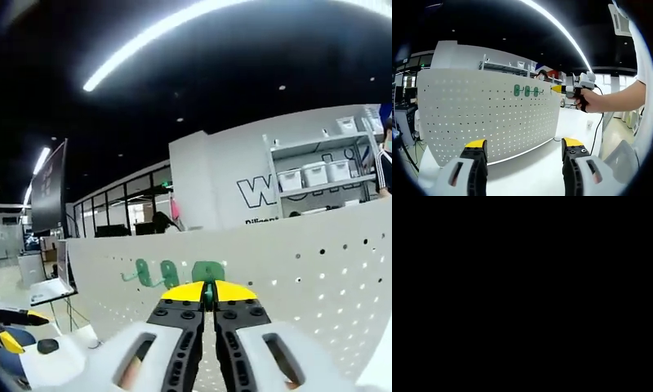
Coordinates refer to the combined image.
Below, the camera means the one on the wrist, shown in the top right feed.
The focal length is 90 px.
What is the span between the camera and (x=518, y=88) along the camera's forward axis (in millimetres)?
328

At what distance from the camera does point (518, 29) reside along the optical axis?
1.80 meters

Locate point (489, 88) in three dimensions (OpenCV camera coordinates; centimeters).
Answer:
(-10.9, -3.6, 26.2)

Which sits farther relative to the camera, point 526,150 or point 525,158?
point 526,150

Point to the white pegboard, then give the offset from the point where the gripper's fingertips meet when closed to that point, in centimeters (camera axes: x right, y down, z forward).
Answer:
[474,118], offset (-15.5, 0.9, 11.3)

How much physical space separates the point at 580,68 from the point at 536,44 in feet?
10.47

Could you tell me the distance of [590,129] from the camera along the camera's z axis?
25.14 inches

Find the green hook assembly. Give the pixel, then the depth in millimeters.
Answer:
[526,90], 356 millimeters

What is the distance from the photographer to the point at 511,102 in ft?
1.04

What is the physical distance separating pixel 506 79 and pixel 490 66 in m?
2.28

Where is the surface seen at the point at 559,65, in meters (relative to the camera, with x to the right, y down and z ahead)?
(1.911, -1.844, 4.035)

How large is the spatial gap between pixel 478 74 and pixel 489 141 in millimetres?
237

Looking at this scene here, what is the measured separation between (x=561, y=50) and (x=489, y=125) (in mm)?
3587

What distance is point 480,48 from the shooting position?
2.23 m

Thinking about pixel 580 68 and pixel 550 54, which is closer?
pixel 550 54

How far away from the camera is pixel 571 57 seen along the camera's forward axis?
3.12 metres

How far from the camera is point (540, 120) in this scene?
43.4 cm

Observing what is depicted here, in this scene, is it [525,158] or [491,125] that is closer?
[491,125]

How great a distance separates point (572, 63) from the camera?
3710mm
